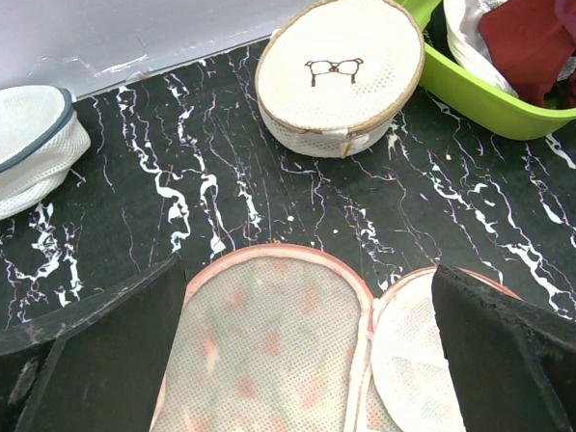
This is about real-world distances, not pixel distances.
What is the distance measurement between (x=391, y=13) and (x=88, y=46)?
35.6 cm

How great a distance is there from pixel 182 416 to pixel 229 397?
4.2 centimetres

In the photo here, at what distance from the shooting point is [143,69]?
0.541m

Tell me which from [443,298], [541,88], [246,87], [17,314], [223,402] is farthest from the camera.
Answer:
[246,87]

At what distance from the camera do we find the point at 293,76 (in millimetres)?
398

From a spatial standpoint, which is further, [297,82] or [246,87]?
[246,87]

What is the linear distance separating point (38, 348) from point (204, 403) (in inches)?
12.68

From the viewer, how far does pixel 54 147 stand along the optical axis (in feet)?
1.433

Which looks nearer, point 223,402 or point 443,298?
point 443,298

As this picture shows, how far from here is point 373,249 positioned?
414mm

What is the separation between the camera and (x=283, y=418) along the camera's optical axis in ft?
1.160

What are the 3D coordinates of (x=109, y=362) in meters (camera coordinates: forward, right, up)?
(0.098, -0.041, -0.034)

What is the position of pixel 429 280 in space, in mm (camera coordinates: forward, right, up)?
(366, 127, -57)

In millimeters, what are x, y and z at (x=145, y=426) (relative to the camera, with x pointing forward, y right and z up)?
(119, -40, -60)

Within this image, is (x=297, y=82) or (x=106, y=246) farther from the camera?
(x=106, y=246)

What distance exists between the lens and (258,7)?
0.545 m

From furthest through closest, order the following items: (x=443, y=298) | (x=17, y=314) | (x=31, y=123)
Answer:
(x=31, y=123), (x=17, y=314), (x=443, y=298)

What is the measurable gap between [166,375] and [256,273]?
0.399 feet

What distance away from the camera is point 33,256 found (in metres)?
0.440

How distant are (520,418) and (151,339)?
9.6 cm

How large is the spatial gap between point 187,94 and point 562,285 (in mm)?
463

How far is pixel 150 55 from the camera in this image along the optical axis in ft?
1.779

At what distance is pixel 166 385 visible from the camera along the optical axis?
374 millimetres
